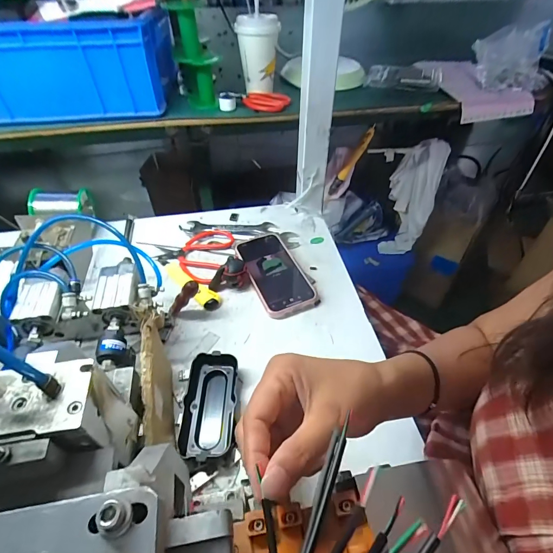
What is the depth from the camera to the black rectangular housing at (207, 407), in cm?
36.4
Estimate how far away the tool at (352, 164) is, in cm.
83.9
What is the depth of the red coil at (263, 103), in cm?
61.9
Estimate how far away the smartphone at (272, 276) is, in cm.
50.7
